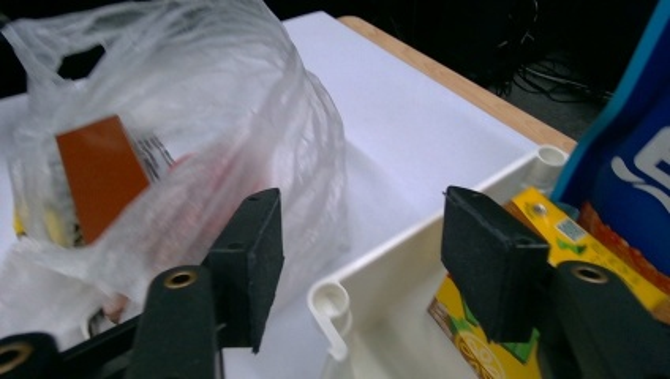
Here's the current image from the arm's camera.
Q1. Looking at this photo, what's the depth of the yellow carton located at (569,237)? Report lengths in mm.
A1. 146

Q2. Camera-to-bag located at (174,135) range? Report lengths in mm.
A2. 351

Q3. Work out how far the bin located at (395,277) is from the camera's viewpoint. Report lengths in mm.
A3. 205

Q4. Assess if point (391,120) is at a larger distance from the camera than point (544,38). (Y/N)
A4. N.

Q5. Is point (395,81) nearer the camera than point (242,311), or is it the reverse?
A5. point (242,311)

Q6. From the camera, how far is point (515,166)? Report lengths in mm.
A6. 214

